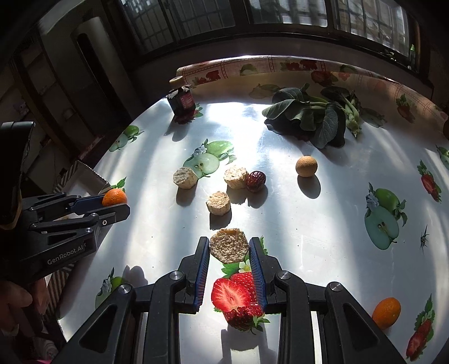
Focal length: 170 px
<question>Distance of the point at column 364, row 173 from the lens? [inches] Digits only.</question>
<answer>7.3</answer>
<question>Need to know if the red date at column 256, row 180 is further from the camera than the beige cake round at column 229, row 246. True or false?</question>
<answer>True.</answer>
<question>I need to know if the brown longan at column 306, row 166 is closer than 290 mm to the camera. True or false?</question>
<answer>True.</answer>
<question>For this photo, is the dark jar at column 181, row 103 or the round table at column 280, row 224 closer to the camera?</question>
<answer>round table</answer>
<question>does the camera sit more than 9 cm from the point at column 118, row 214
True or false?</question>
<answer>True.</answer>
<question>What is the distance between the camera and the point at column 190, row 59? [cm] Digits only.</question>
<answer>108.1</answer>
